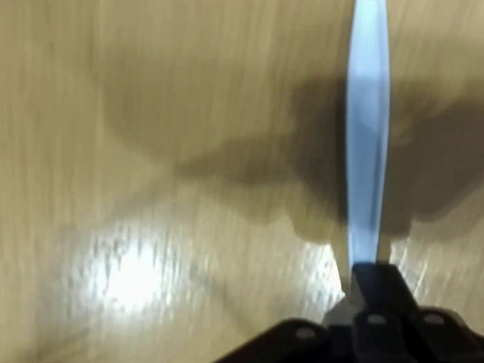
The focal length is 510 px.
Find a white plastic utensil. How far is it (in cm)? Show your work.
Position in the image: (368, 131)
Endpoints: (345, 131), (388, 131)
Size in pixels = 388 − 345 = 43 px
True size ≈ 1.3 cm
Depth = focal length × true size ÷ size in pixels = 510 × 1.3 ÷ 43 = 15.4 cm
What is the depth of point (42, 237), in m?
0.165
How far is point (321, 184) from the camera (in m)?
0.158
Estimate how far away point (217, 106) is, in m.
0.146
